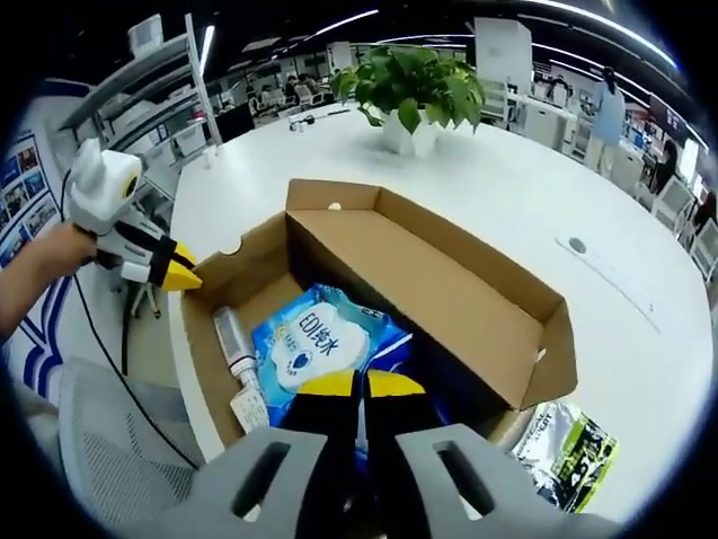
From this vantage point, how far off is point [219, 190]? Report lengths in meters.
about 0.60 meters
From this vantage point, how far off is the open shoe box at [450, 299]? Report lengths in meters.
about 0.19 meters
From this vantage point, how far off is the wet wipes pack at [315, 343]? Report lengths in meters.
about 0.15 meters
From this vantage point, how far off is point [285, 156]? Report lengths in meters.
about 0.67 meters
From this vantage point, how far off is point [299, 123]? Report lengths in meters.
about 0.91 meters
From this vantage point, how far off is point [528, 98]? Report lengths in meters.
about 1.86 meters
